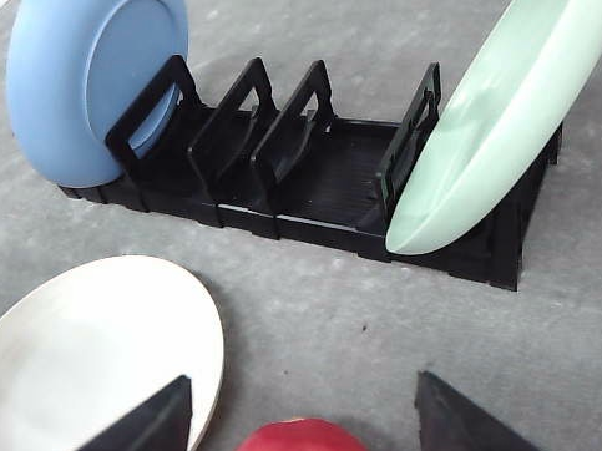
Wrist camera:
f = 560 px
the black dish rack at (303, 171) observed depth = 434 millimeters.
